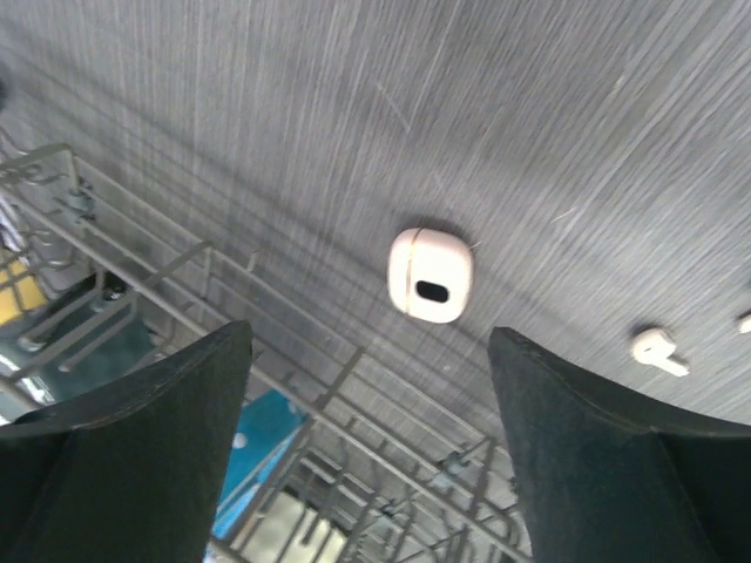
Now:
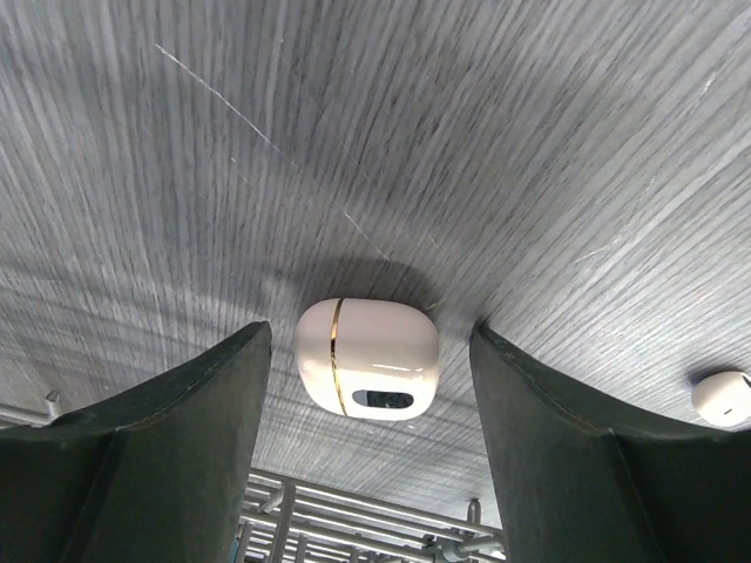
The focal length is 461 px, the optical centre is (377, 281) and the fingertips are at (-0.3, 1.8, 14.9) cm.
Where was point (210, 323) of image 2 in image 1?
[343, 246]
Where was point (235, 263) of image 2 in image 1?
[372, 201]
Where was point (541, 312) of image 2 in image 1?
[535, 259]
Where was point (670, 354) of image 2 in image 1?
[617, 308]
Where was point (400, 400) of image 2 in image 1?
[442, 294]
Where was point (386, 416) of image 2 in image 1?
[432, 317]
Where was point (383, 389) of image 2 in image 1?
[432, 283]
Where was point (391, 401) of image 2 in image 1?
[436, 295]
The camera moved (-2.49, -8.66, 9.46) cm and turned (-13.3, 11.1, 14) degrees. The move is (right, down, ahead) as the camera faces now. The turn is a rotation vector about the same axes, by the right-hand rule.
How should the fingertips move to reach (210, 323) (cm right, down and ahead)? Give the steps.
Same point in image 1: (343, 246)
Lens distortion: small
Corrected for the turn = (343, 246) rotated by (13.3, -11.1, -14) degrees = (226, 154)
Disparity in y = 154 - 323 = -169 px
Pixels from centre = 154 - 281 = -127 px
Depth = (focal length * move down - pixels from centre * move ahead) / disparity = (461 * (-8.66) - (-127) * 9.46) / (-169) = (-3992.26 - (-1201.42)) / (-169) = -2790.84 / (-169) = 16.5 cm
Right of the camera = (x - centre x) * depth / focal length = (210 - 377) * 16.5 / 461 = -6.0 cm
Down from the camera = (y - centre y) * depth / focal length = (323 - 281) * 16.5 / 461 = 1.5 cm
Offset = (right, down, depth) - fingertips = (-6.0, 1.5, 16.5) - (-0.3, 1.8, 14.9) = (-5.7, -0.3, 1.6) cm
Would closing now pinch that exact spot? no
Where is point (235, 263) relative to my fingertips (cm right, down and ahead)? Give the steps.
Same point in image 1: (372, 201)
Lens distortion: small
Corrected for the turn = (372, 201) rotated by (13.3, -11.1, -14) degrees = (243, 97)
Disparity in y = 97 - 263 = -166 px
Pixels from centre = 97 - 281 = -184 px
Depth = (focal length * move down - pixels from centre * move ahead) / disparity = (461 * (-8.66) - (-184) * 9.46) / (-166) = (-3992.26 - (-1740.64)) / (-166) = -2251.62 / (-166) = 13.6 cm
Right of the camera = (x - centre x) * depth / focal length = (235 - 377) * 13.6 / 461 = -4.2 cm
Down from the camera = (y - centre y) * depth / focal length = (263 - 281) * 13.6 / 461 = -0.5 cm
Offset = (right, down, depth) - fingertips = (-4.2, -0.5, 13.6) - (-0.3, 1.8, 14.9) = (-3.9, -2.3, -1.3) cm
Would closing now pinch that exact spot? no
